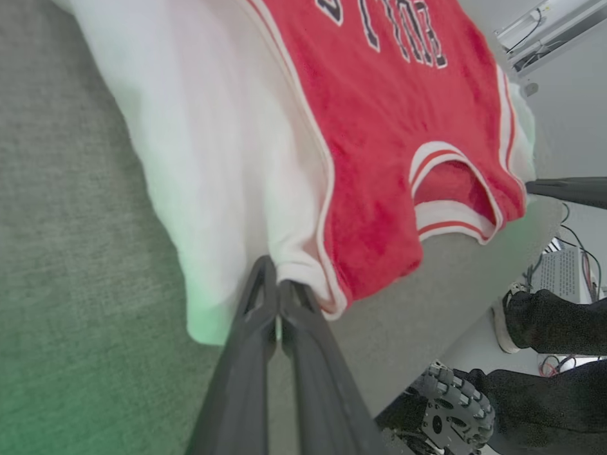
> Checking: how far is the garment at (376, 122) from my camera right now (m)? Digits only.
0.166
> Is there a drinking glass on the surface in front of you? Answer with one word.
No
> 0.055 m — is the spot at pixel (44, 291) closer than that to the camera?
No.
> Need to know the nearer one: the spot at pixel (239, 354) or the spot at pixel (59, 78).
spot at pixel (239, 354)
> Depth estimate for the spot at pixel (244, 200), please. In m, please. Digits only.
0.113
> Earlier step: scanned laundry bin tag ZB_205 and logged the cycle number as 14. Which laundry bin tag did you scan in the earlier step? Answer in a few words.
ZB_205
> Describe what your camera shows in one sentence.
Red and white clothing with dark lettering lies on a grey-green surface with a dark gripper at its edge, while someone's dark-trousered legs are visible off to the right.
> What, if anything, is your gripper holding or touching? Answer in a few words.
The edge of the white and red fabric.
